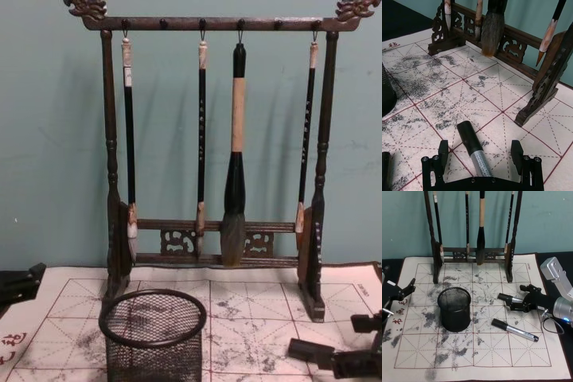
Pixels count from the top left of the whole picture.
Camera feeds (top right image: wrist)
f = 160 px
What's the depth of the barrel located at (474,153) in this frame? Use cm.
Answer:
It's roughly 18.2 cm from the lens.
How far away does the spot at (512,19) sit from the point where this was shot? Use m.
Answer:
It's about 0.342 m away.
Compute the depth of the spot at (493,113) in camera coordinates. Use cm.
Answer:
The depth is 24.7 cm.
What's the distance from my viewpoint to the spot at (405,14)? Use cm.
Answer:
About 52.8 cm.
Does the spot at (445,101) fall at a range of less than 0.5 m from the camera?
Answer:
Yes
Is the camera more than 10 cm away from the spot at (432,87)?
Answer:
Yes
